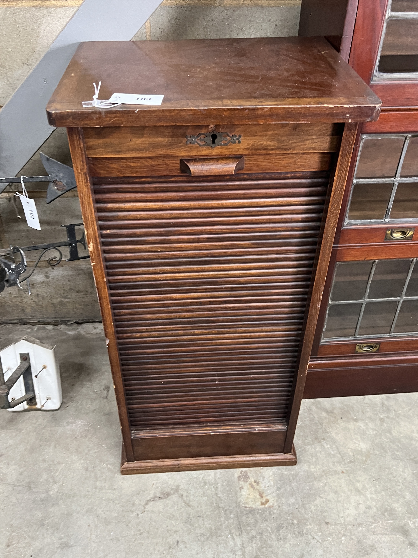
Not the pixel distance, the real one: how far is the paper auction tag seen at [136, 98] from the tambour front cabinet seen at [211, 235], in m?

Around 0.302 m.

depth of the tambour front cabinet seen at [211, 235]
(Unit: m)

Around 1.230 m.

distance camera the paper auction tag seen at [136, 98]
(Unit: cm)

Around 104.8 cm.

